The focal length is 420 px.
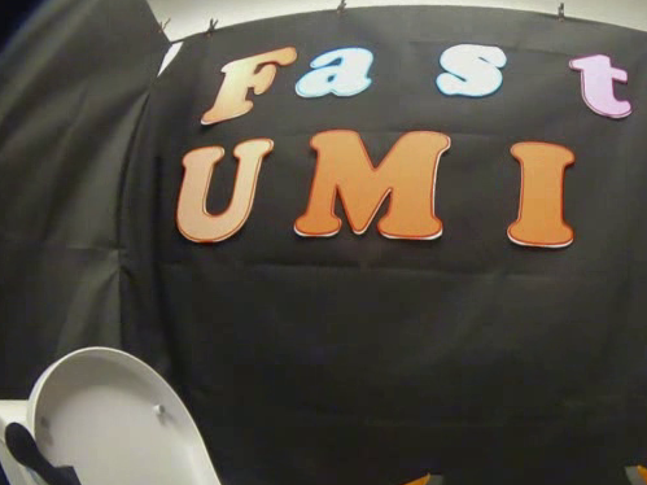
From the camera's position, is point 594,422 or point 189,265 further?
point 189,265

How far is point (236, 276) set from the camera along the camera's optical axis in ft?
4.049

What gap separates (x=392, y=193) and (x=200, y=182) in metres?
0.672

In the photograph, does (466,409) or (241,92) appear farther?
(241,92)

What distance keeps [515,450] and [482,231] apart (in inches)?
26.29

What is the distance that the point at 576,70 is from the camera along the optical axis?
1.081 meters

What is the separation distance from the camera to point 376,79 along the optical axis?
1.258 meters

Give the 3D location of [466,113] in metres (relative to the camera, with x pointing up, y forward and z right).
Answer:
(0.440, 1.127, 0.376)

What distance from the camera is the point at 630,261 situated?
34.05 inches

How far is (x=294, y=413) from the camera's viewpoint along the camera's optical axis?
110.1cm

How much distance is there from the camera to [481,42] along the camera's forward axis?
121.2 cm

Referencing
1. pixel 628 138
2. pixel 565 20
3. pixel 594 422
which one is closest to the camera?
pixel 594 422

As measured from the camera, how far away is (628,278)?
33.70 inches

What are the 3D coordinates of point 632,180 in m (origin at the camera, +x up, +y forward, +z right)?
(0.231, 0.917, 0.822)

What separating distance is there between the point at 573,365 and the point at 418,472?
54.1 cm

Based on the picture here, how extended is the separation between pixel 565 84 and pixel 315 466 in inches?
59.73

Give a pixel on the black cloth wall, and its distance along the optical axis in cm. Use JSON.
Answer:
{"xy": [498, 370], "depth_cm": 91.8}

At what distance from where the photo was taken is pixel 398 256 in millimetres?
1073

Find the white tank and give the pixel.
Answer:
(5,435)
